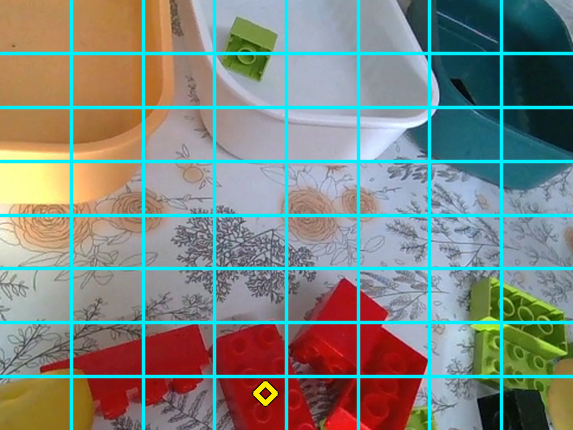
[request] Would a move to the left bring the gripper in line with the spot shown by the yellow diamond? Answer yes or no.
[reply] yes
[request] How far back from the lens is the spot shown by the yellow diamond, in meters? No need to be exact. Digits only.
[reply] 0.22
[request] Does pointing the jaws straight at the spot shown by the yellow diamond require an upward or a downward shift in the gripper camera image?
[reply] down
